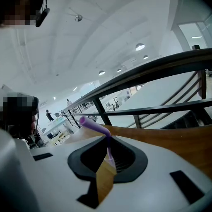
> What's the z-distance of the point at 75,70 from the camera? (in meters) Use a full sentence.
From the viewpoint of this photo, the point at 75,70 is 4.3 meters away.
> Would you say the point at 74,58 is behind the point at 67,76, depth-wise, from the camera's view? Write 1 for yes and 0 for no.
0
> Distance of the point at 136,53 from the lens? (in meters) Use a full sentence.
The distance from the camera to the point at 136,53 is 4.5 meters.
> distance camera the point at 83,51
(in meters) Use a full sentence.
The camera is separated from the point at 83,51 by 2.9 meters.
